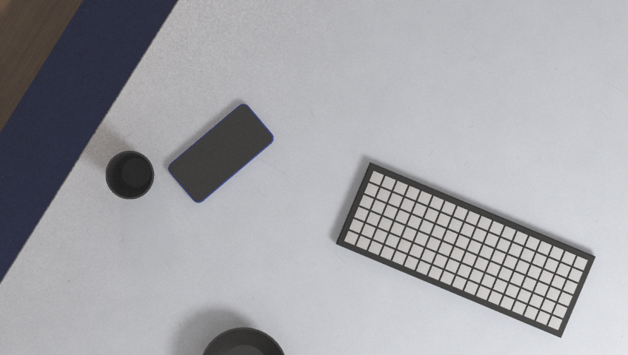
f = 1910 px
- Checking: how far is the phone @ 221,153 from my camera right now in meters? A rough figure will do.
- The phone @ 221,153 sits about 2.8m away.
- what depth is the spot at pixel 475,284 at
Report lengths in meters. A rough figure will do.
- The camera is 2.8m from the spot at pixel 475,284.
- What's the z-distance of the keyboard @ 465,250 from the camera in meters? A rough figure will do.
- Approximately 2.8m.
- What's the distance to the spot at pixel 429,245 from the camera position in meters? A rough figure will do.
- 2.8m or so.
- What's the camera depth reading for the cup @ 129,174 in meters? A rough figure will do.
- 2.8m or so.
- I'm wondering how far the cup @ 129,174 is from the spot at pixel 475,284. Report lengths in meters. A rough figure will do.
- Close to 0.5m.
